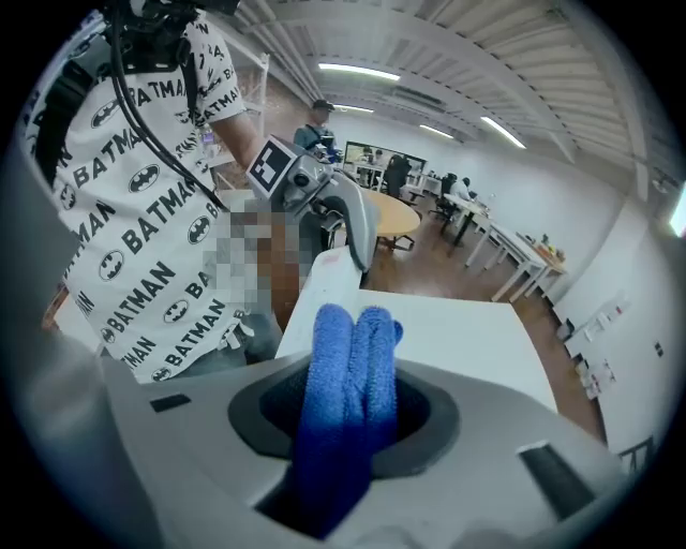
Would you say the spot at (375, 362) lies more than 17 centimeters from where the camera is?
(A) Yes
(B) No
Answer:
B
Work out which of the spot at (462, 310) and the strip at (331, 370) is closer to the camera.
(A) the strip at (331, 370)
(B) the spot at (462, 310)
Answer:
A
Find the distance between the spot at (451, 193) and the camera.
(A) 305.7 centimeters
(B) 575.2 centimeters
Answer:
A
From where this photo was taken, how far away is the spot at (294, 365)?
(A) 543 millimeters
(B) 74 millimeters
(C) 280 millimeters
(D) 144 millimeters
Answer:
B
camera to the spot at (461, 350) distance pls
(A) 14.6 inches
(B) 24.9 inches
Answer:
A
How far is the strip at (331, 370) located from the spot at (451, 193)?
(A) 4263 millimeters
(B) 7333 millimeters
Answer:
A
